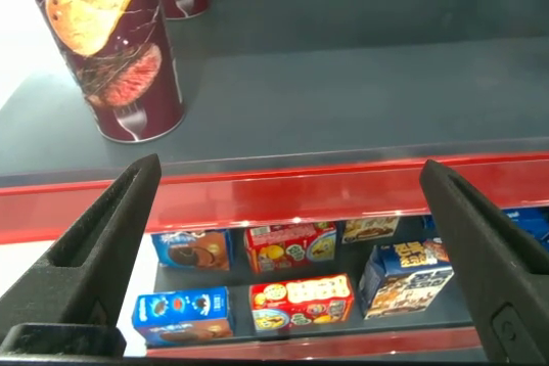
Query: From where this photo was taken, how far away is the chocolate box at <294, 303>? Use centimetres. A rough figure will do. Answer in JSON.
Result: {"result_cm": 48}
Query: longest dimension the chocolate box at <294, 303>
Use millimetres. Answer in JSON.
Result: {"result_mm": 146}
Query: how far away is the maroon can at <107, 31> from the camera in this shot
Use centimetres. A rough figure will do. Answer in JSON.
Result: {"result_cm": 18}
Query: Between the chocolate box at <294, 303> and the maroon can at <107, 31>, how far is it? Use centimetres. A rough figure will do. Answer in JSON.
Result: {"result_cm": 41}
